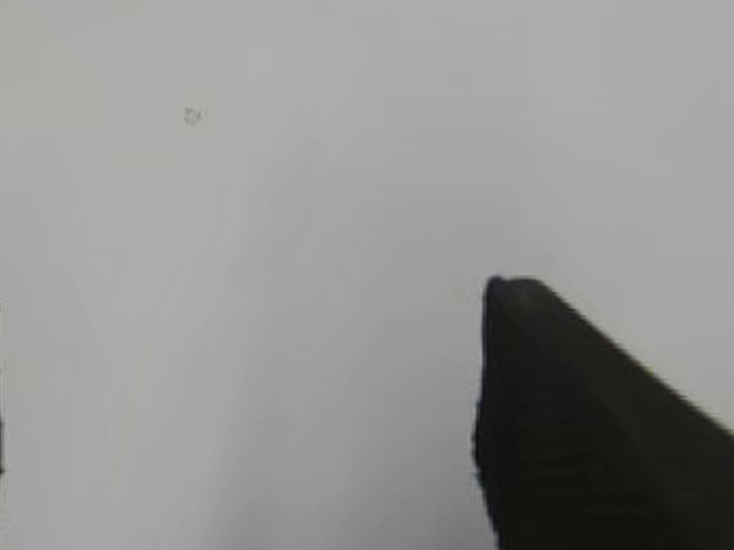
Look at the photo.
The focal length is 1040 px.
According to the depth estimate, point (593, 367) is 4.0 inches from the camera.
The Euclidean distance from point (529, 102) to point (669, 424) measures 13.0 inches.
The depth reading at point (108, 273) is 14.1 inches.
